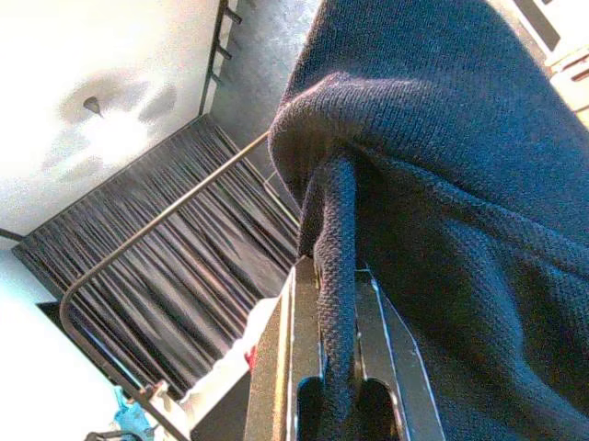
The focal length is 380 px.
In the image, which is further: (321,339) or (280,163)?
(280,163)

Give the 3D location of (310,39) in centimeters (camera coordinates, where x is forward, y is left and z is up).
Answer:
(10.6, -0.4, 5.2)

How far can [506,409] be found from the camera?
0.275 feet

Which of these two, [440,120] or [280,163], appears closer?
[440,120]

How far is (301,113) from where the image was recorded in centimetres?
8.9

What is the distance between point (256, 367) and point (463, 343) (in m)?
0.05

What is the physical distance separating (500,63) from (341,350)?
0.08 meters

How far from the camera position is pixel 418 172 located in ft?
0.26

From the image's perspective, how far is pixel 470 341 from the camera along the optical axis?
8.6cm

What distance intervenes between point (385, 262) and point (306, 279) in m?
0.03

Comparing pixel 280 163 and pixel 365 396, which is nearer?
pixel 365 396

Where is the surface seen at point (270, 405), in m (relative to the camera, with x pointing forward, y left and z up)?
(0.062, 0.005, -0.031)

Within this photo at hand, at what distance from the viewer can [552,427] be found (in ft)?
0.27

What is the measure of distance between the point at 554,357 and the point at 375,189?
0.06 m

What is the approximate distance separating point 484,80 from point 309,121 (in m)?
0.04

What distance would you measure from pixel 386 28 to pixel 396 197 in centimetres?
4.8

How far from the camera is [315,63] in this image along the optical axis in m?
0.10

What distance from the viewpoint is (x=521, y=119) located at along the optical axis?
0.285ft

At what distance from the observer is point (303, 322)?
0.07 meters

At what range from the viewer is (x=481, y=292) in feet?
0.26

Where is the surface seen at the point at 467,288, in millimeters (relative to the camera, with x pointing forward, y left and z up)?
(81, -37, -15)
